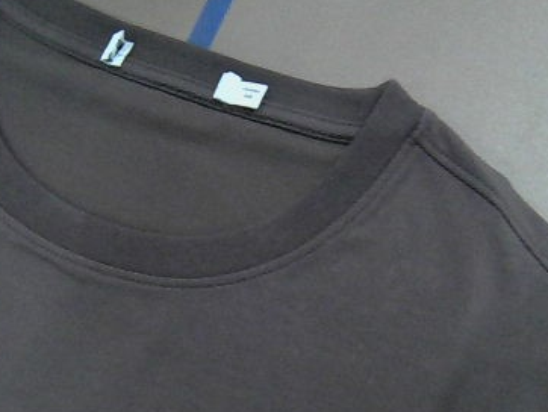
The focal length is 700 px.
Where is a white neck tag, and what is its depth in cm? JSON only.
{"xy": [235, 91], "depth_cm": 28.2}
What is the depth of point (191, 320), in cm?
25.9
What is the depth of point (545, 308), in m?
0.258
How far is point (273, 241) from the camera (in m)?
0.266
